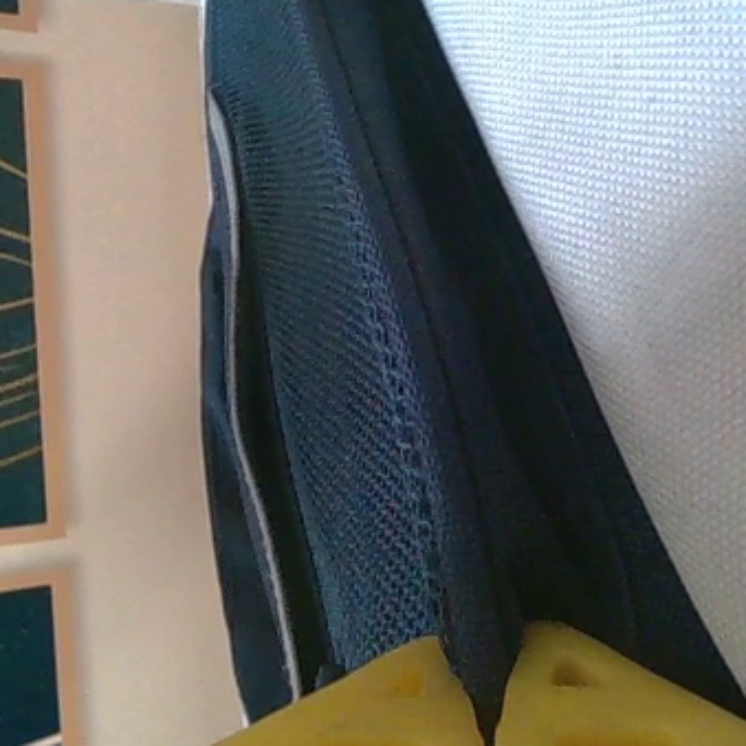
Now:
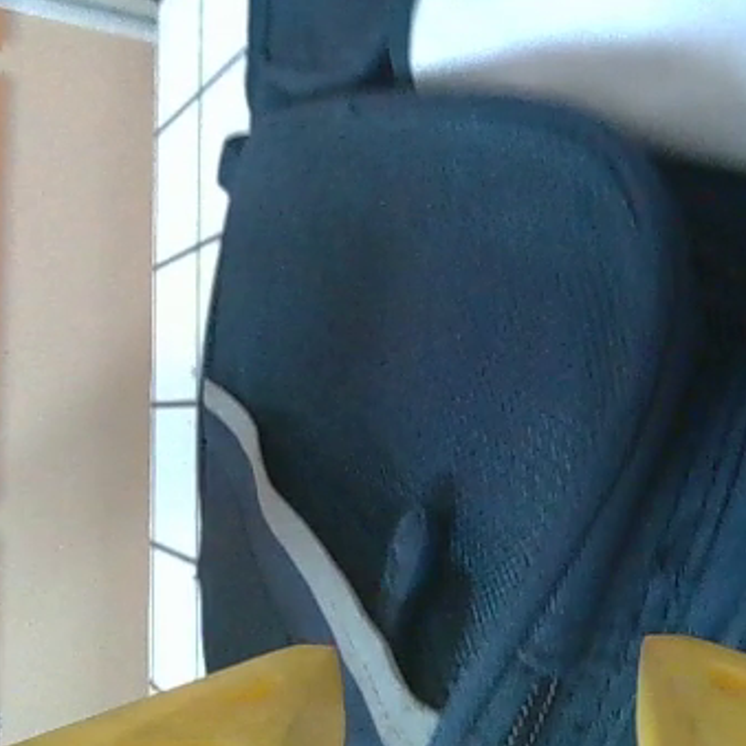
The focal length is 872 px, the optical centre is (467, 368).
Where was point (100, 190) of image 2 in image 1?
[154, 177]
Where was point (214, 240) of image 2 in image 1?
hidden
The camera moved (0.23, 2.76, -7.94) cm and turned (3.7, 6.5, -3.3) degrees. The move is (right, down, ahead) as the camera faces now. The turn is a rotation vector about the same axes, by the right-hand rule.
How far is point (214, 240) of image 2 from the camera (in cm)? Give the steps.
Match in image 1: hidden, so can't triangulate
Estimated depth ~ 52.8 cm
